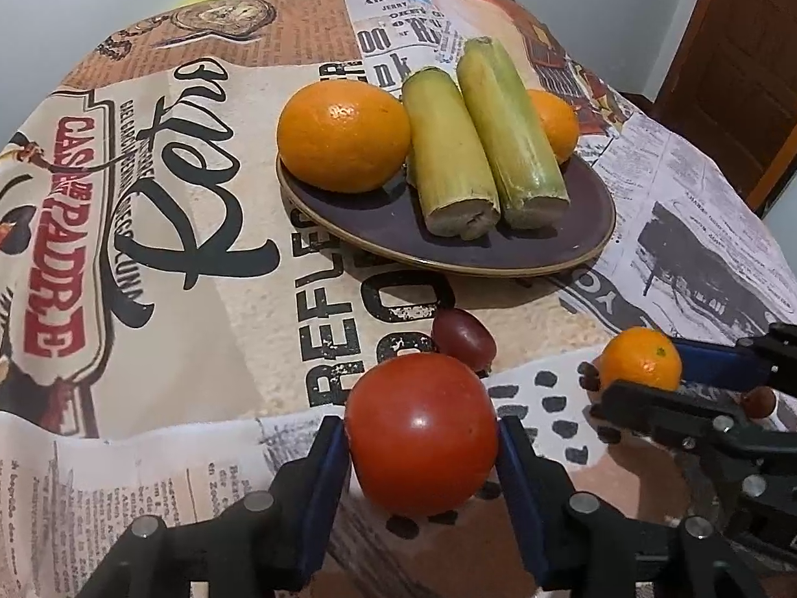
**For a 8 cm opening, is the red tomato narrow enough? Reply YES or NO.**
YES.

**how far away is the red tomato from the camera in this shot
A rough figure will do.**
10 cm.

**Looking at this photo, what's the depth of the large orange at column 342, row 136? A rough figure will do.**
16 cm.

